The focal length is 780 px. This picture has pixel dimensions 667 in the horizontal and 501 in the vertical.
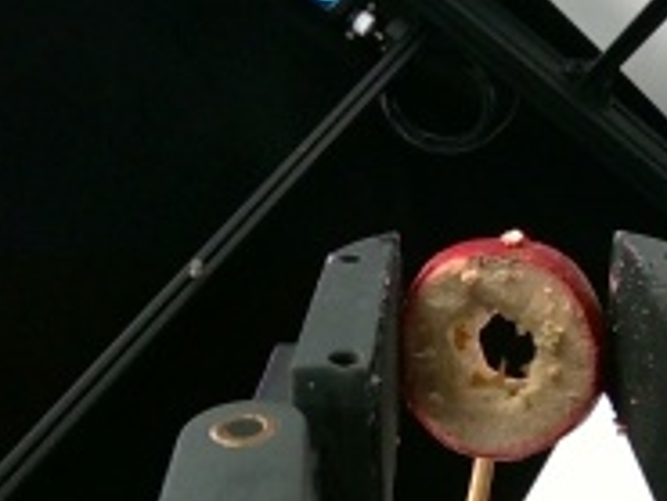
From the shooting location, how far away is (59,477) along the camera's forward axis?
1.173 metres

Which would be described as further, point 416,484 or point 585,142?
point 585,142

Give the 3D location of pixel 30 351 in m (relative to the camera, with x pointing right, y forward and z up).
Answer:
(-0.443, 1.230, -0.150)

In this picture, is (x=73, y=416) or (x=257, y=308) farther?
(x=257, y=308)

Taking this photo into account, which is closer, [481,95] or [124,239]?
[124,239]

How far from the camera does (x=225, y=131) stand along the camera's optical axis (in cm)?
139.0

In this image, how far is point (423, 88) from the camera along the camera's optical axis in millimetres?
1519

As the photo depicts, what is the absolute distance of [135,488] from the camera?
1.199m

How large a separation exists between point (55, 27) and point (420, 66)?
0.643 m

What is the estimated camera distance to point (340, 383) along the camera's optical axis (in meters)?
0.072

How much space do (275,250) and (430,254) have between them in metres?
0.285

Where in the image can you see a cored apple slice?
(506, 347)

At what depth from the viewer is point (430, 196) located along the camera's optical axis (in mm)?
1456

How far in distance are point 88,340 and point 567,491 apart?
94.3 centimetres

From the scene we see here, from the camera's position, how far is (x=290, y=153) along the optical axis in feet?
4.624

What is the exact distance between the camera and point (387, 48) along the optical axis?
59.51 inches

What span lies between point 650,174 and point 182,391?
91.9 centimetres

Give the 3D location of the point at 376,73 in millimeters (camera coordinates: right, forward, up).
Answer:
(85, 1478, 332)
